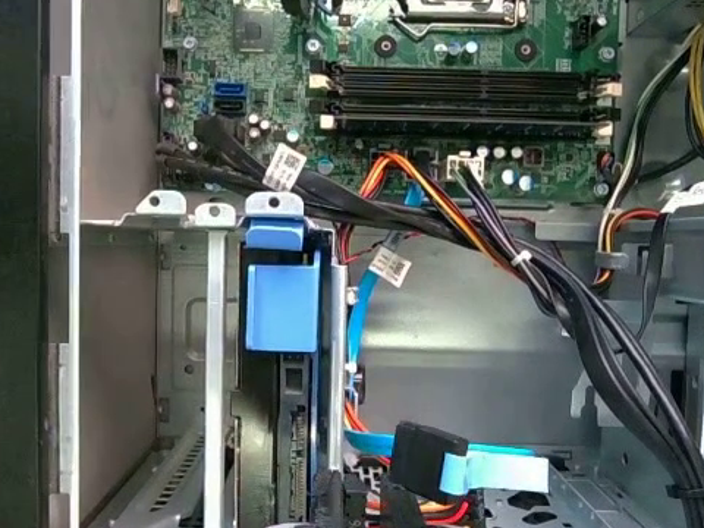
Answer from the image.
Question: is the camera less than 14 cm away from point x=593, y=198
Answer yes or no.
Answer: no

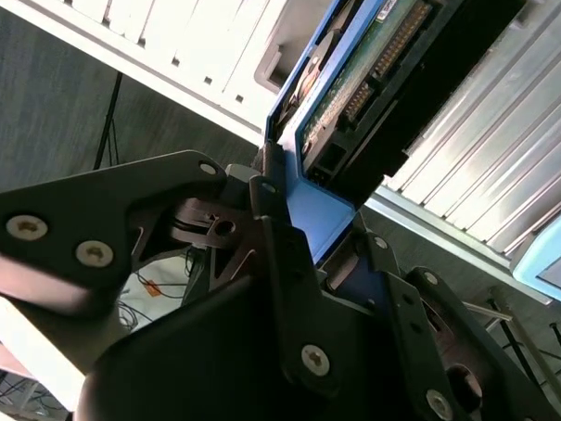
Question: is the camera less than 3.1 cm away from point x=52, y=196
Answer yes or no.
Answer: no

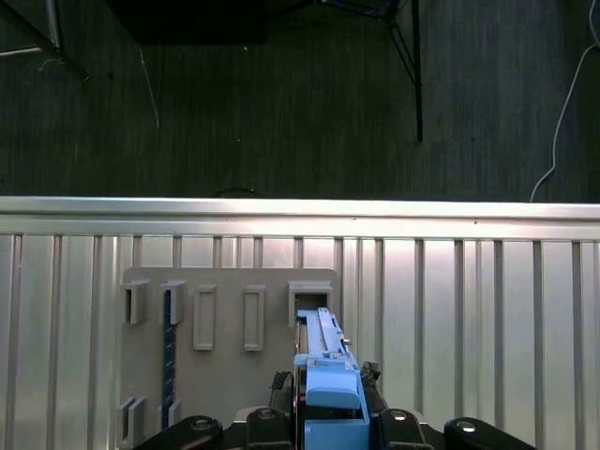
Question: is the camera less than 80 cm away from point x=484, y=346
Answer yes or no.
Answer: yes

